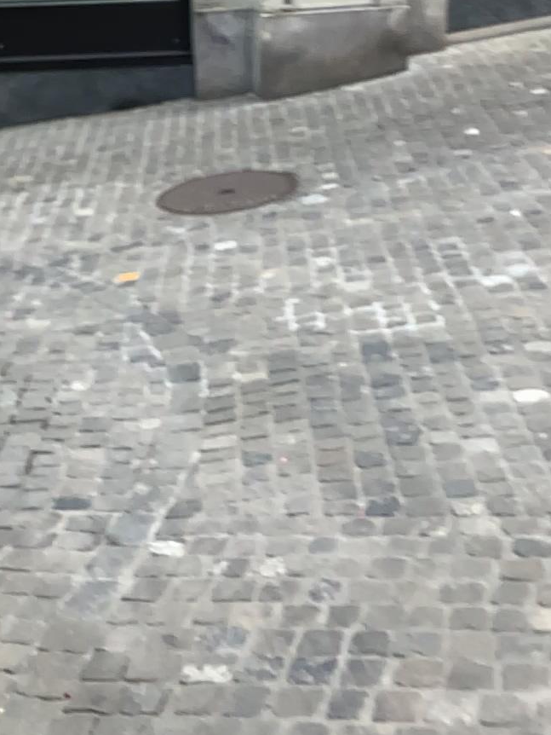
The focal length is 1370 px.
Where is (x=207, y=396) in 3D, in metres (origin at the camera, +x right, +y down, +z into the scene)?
(-0.21, 0.09, 4.32)

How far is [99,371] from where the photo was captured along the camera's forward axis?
460 cm

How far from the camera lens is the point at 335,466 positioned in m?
3.74

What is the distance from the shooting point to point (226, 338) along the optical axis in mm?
4782

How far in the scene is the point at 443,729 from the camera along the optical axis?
2.57 m

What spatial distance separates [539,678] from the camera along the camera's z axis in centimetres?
270

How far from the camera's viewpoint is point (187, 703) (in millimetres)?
2736

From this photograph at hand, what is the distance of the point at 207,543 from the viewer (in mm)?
3389

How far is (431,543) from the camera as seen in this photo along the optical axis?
10.7 ft

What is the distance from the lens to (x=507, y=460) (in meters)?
3.63
